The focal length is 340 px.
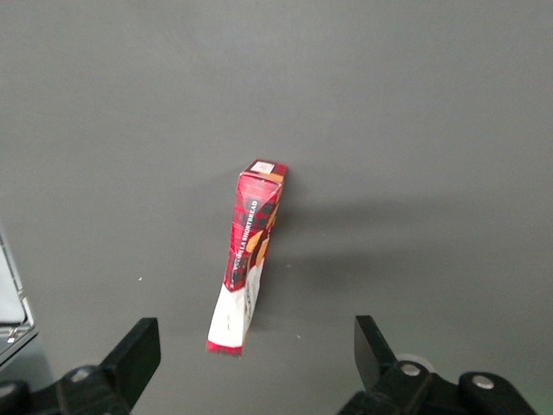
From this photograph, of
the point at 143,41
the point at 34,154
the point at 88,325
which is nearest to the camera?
the point at 143,41

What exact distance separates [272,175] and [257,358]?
0.30m

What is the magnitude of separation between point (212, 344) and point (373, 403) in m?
0.33

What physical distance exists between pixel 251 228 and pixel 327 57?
0.22 m

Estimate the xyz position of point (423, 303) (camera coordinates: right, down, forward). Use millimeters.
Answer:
(201, 127, 463)

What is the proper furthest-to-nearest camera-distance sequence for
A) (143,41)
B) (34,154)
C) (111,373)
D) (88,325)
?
(88,325), (34,154), (143,41), (111,373)

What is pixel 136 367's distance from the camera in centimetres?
12.4

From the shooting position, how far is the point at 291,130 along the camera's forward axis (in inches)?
16.07

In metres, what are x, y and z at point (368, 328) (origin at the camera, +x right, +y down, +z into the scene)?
(0.035, 0.045, 0.131)

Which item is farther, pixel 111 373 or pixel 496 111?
pixel 496 111

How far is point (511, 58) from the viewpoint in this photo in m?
0.37

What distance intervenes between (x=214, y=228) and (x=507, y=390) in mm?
386

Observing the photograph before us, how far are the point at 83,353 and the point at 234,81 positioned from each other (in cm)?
46.2

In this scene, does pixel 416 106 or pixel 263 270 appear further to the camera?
pixel 263 270

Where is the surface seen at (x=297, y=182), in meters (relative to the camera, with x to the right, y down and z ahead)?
(0.024, -0.037, 0.425)

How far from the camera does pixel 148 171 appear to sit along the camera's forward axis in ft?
1.41

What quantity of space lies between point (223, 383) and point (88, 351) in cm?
21.2

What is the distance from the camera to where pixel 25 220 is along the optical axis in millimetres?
457

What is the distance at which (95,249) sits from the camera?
464 mm

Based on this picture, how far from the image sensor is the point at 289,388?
0.51 metres

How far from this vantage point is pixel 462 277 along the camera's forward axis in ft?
1.47

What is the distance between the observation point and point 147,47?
1.281 ft

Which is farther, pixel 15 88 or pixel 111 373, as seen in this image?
pixel 15 88
